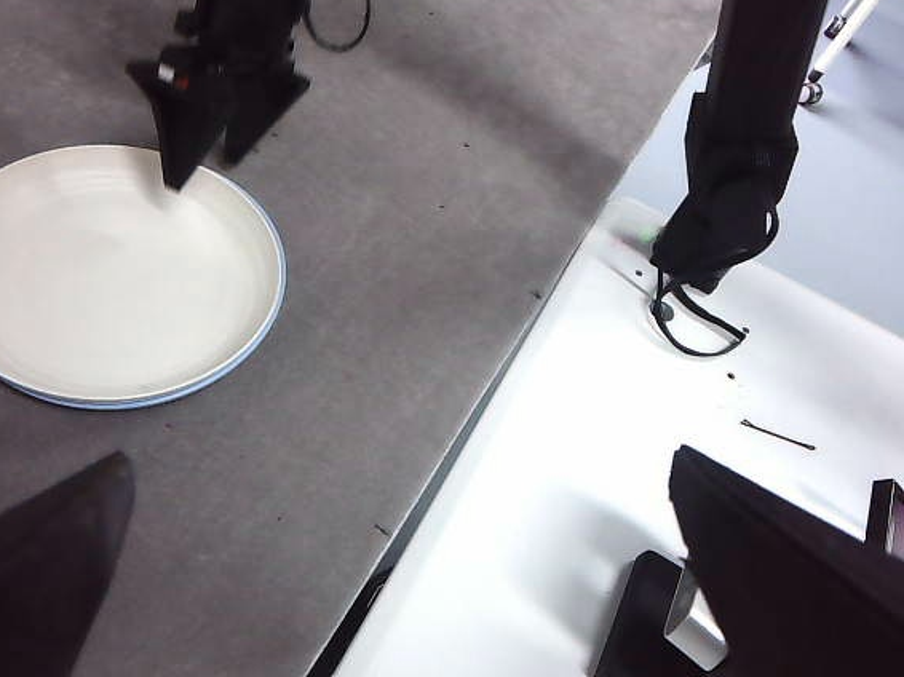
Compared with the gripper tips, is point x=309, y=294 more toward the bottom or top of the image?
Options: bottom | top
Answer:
top
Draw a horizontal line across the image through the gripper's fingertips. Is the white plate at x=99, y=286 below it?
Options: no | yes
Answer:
no
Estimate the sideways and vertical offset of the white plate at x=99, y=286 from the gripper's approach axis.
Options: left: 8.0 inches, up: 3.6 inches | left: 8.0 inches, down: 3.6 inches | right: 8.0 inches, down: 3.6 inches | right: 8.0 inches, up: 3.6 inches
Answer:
left: 8.0 inches, down: 3.6 inches
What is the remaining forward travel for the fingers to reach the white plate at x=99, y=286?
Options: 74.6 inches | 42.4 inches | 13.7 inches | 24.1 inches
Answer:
13.7 inches
